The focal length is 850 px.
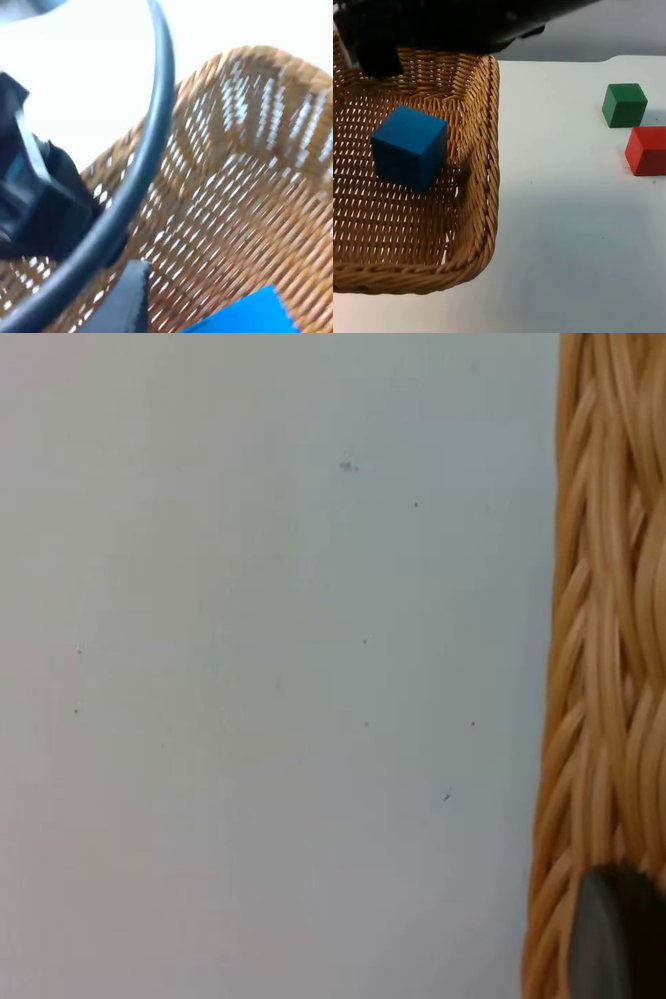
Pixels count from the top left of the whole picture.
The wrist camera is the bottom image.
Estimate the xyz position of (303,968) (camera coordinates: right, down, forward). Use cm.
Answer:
(-0.9, 9.4, 26.4)

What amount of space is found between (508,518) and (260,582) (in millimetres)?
100

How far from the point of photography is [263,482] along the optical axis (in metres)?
0.26

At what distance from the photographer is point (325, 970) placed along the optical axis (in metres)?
0.27

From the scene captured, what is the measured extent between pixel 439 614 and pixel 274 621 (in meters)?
0.06

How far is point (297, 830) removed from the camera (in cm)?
26.3

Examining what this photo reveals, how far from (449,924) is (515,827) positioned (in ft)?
0.14

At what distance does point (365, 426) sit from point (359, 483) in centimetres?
1.8

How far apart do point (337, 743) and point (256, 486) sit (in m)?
0.08

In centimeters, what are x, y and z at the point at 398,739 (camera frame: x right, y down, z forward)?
(2.2, 2.5, 28.1)

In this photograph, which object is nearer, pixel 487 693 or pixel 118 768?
pixel 118 768

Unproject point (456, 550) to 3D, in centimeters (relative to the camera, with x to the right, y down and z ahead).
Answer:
(4.3, -4.0, 29.2)

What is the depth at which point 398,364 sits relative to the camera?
28.0 cm

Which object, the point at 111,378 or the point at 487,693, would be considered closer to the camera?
the point at 111,378

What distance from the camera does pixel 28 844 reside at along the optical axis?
0.739 ft

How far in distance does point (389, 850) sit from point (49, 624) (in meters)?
0.13

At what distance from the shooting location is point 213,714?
25.0 cm

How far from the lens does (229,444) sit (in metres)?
0.25

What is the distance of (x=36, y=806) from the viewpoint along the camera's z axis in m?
0.23

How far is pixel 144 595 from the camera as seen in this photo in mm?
240
